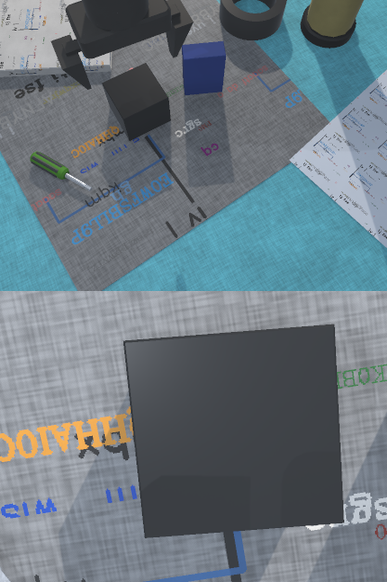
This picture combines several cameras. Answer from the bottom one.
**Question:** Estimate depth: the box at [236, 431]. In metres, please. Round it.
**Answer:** Around 0.17 metres

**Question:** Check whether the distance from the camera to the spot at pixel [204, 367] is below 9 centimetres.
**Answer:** No

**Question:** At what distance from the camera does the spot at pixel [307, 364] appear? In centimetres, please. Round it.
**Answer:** Around 16 centimetres

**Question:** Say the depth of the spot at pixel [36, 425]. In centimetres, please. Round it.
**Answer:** Around 25 centimetres

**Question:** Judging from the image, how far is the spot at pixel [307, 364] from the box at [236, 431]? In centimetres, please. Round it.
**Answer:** Around 3 centimetres

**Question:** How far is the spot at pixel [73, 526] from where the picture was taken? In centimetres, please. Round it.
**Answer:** Around 25 centimetres

